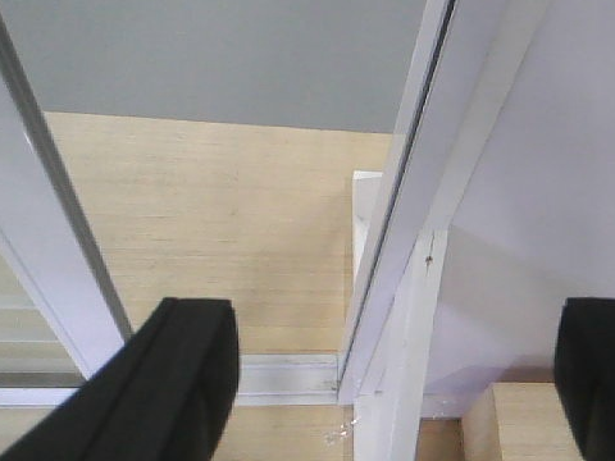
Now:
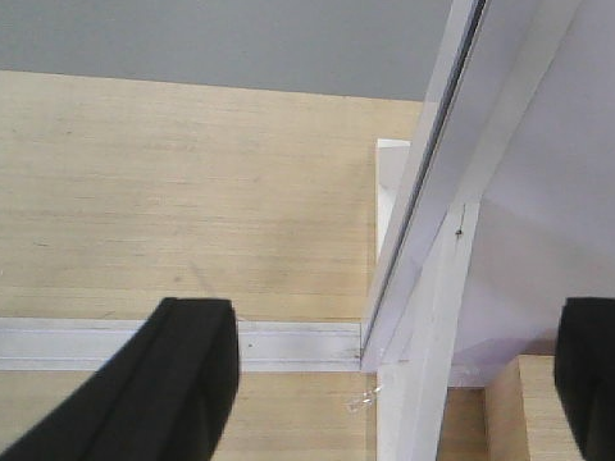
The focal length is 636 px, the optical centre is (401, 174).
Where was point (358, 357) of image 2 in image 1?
[334, 390]
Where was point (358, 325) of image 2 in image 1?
[334, 357]
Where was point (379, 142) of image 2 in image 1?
[355, 174]
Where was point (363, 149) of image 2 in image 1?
[339, 181]
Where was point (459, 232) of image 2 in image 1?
[429, 259]
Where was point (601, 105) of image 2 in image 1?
[558, 135]
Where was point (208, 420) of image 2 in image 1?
on the gripper
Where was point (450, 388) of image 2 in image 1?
[426, 417]
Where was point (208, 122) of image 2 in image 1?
[185, 156]
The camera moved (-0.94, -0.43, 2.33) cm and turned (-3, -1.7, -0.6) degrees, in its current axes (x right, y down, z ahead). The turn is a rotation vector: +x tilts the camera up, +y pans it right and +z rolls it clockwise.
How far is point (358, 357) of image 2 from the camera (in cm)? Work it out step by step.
Same point in image 1: (334, 390)
Lens distortion: small
With the camera's turn undone = (334, 390) rotated by (3, 1.7, 0.6) degrees = (352, 352)
Disparity in x = 352 − 358 = -6 px, too small to triangulate
Estimated depth ≈ 108.3 cm
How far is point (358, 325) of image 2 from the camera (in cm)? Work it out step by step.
Same point in image 1: (334, 357)
Lens distortion: small
With the camera's turn undone = (334, 357) rotated by (3, 1.7, 0.6) degrees = (352, 320)
Disparity in x = 352 − 358 = -6 px, too small to triangulate
Estimated depth ≈ 111.5 cm
